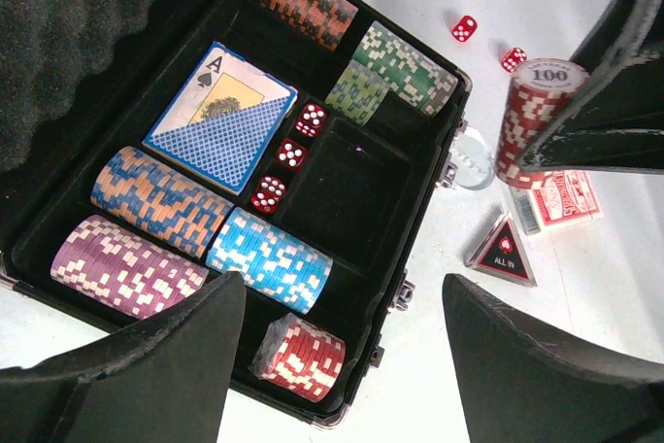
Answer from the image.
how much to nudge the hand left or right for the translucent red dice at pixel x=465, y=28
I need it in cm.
12.0 to the right

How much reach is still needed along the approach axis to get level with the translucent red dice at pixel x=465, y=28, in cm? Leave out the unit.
33.1

